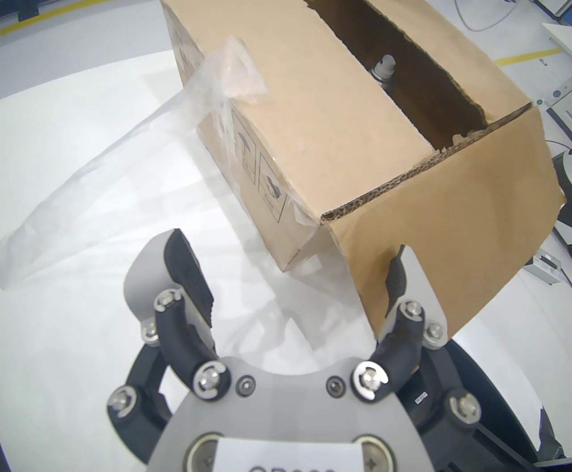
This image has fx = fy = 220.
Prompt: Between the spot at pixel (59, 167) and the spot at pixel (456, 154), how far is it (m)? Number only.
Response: 0.419

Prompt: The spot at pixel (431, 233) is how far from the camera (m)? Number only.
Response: 0.127

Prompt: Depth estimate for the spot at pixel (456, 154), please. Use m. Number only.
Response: 0.129

